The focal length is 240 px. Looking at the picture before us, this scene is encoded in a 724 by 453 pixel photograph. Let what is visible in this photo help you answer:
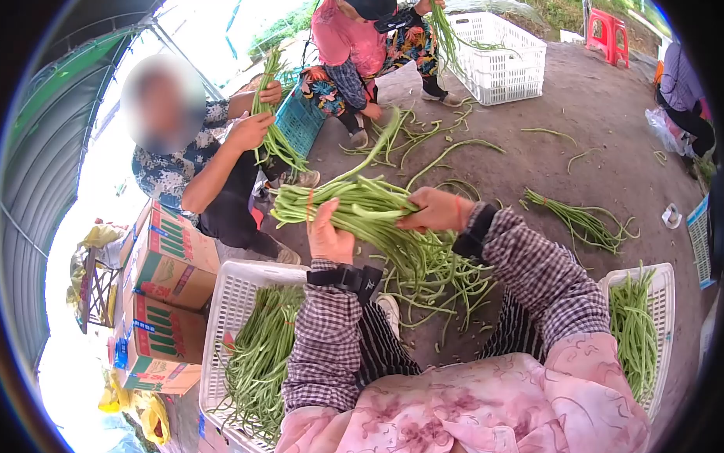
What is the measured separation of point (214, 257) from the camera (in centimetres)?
114.6

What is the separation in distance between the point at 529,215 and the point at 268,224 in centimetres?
114.3

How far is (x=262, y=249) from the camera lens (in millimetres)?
819

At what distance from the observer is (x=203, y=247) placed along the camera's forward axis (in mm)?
1134

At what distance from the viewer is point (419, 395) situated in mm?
251

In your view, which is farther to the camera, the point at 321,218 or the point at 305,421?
the point at 321,218

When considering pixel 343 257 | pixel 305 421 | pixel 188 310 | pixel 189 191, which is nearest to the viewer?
pixel 305 421

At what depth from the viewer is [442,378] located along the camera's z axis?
285 millimetres

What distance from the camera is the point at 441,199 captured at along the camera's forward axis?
32.6 centimetres

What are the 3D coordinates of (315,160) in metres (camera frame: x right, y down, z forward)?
(-0.244, -0.340, 1.196)

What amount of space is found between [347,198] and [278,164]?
0.754 metres

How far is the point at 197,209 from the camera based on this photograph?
601 millimetres

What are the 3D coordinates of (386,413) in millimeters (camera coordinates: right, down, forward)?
(30, 230, 226)

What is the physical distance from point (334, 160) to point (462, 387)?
1.075 m

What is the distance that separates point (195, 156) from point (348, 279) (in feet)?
2.549

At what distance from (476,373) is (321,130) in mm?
1315

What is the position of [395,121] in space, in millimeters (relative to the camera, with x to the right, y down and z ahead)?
(165, -516, 1086)

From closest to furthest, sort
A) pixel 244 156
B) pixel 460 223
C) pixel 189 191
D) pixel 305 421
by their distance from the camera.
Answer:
pixel 305 421, pixel 460 223, pixel 189 191, pixel 244 156

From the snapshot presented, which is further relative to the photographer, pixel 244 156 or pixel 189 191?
pixel 244 156

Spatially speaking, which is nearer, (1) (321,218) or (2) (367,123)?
(1) (321,218)

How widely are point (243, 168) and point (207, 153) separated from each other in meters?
0.167

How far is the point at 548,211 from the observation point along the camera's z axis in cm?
64.8

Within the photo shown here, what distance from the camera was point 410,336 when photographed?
0.689 m
